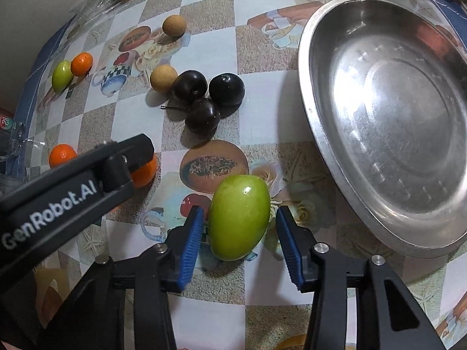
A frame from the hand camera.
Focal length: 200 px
Could you check if the tan round fruit at (162, 77) is to the left or right of the green fruit at (241, 202) in this image?
Answer:
Left.
Compared to the green fruit at (241, 202), which way vertically is the steel basin at (399, 116) in the image, down or up?
Answer:
Up.
right or left: where does the steel basin at (399, 116) have to go to get to the green fruit at (241, 202)?
Answer:
Left.
Robot gripper fingers open to 0.75 in: is the green fruit at (241, 202) narrow enough to fit between them? Answer yes or no.
Answer:
No.
